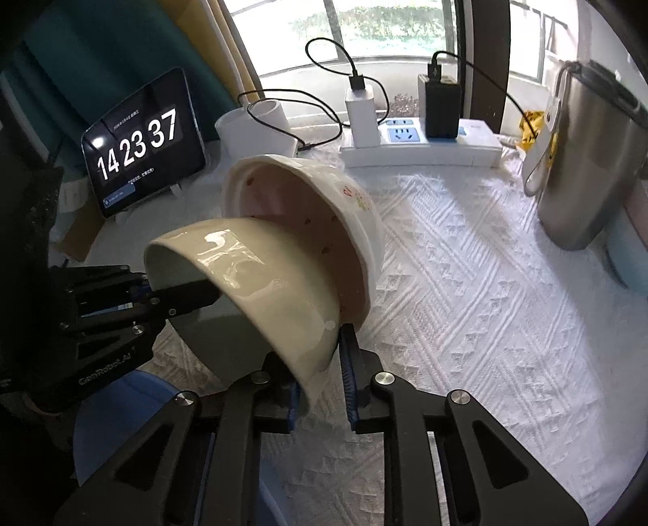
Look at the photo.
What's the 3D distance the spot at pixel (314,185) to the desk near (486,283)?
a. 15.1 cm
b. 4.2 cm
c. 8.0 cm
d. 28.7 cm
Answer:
a. 15.1 cm
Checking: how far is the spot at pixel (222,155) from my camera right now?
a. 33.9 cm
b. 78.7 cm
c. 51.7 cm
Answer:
a. 33.9 cm
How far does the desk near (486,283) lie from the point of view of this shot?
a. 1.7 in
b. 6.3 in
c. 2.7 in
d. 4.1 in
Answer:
b. 6.3 in
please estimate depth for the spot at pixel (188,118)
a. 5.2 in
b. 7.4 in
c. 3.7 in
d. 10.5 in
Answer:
d. 10.5 in
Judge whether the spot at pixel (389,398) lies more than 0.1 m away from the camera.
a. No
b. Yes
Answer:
a. No
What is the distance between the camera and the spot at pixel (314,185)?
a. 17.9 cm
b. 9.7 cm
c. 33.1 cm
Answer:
b. 9.7 cm
